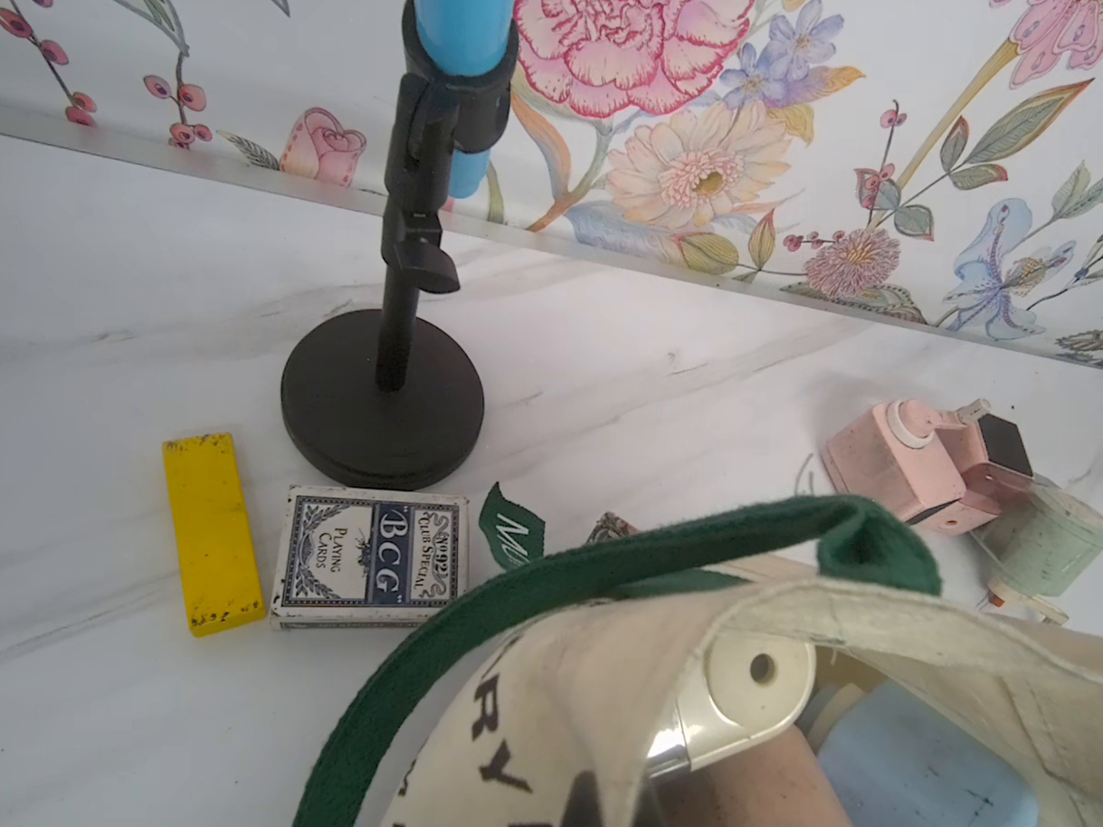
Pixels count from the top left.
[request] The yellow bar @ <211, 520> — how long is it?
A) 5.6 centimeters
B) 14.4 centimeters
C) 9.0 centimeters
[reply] C
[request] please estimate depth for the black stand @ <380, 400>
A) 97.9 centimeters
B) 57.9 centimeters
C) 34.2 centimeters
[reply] C
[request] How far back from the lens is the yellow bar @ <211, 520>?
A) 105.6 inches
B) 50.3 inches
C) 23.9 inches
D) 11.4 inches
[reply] D
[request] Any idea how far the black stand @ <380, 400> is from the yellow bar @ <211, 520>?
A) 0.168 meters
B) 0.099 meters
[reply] B
